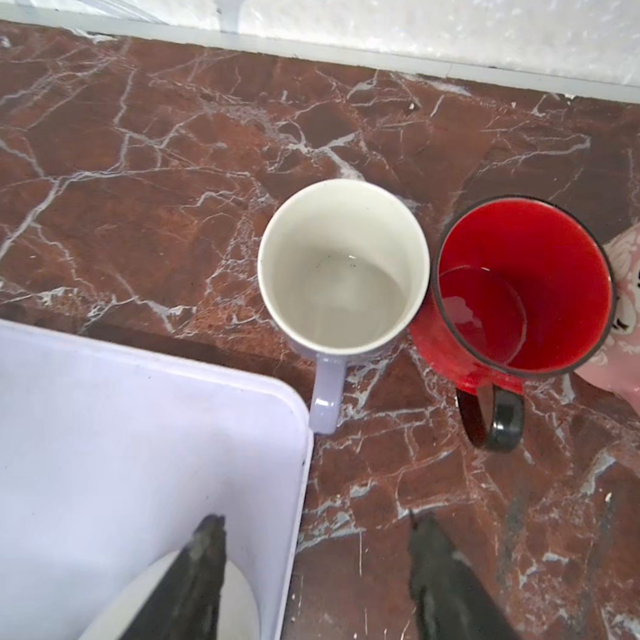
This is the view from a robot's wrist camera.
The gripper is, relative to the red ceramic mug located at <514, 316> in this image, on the left.
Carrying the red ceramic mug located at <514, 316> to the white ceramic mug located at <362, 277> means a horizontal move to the left in the frame.
